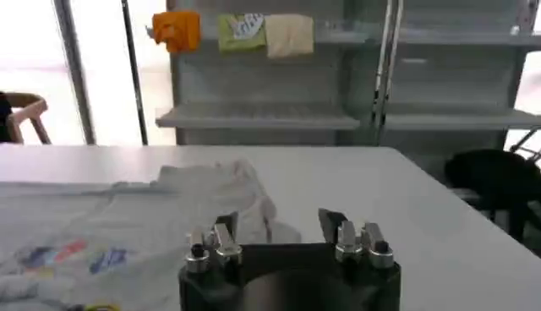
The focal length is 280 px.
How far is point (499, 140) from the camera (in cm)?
166.9
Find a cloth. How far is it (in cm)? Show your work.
Position in the image: (288, 27)
Edge pixels: (266, 36), (313, 36)
Apparent size = 313 - 266 = 47 px
True size ≈ 18.7 cm
Depth = focal length × true size / apparent size = 280 × 18.7 / 47 = 111.4 cm
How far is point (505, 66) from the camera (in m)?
1.538
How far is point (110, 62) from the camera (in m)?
1.711
